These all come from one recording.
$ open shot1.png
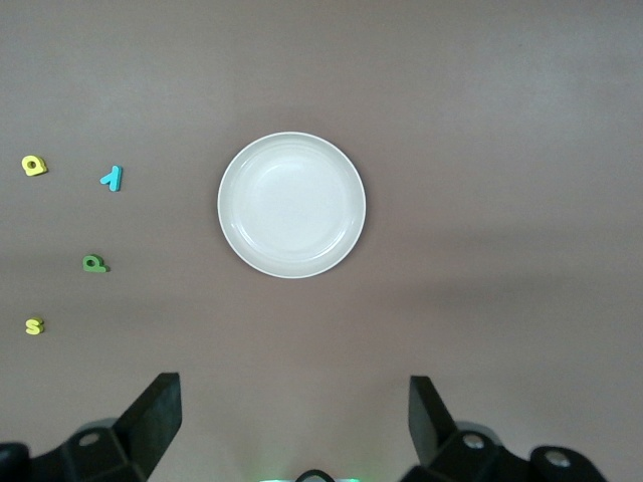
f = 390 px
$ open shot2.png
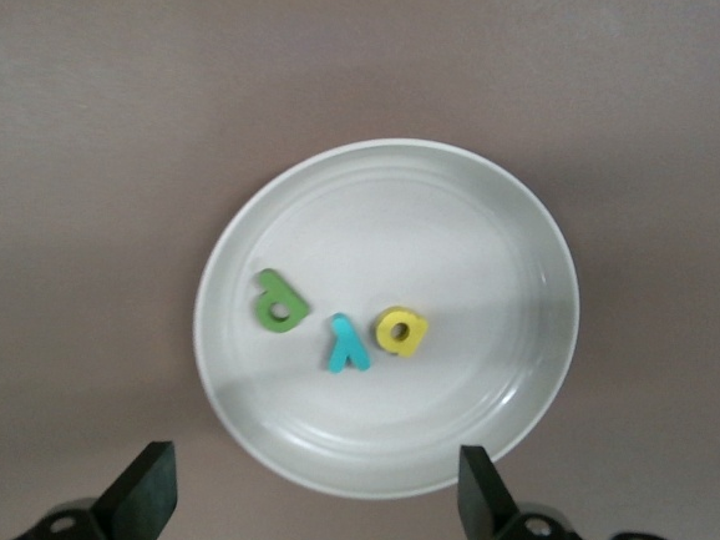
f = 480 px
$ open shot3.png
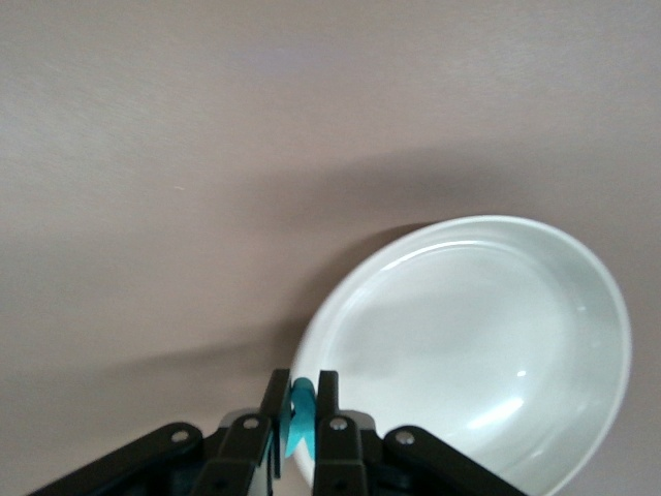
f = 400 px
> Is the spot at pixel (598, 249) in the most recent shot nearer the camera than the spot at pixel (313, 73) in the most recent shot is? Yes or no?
No.
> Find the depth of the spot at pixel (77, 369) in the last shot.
Its depth is about 206 millimetres.
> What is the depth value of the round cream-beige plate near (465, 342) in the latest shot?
235 millimetres or so.
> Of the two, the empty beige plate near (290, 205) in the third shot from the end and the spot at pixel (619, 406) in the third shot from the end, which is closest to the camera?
The closer one is the empty beige plate near (290, 205) in the third shot from the end.
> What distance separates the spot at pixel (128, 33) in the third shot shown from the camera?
Roughly 177 millimetres from the viewpoint.
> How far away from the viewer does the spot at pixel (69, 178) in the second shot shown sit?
About 236 millimetres from the camera.
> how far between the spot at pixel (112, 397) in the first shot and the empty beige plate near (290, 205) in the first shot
426 millimetres
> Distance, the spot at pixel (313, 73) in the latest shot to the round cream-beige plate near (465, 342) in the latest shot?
That's roughly 170 millimetres.
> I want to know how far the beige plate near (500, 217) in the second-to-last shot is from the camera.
249 millimetres.
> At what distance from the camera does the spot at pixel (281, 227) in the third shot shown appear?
Estimated at 206 millimetres.
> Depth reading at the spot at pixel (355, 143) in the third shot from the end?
Close to 528 millimetres.
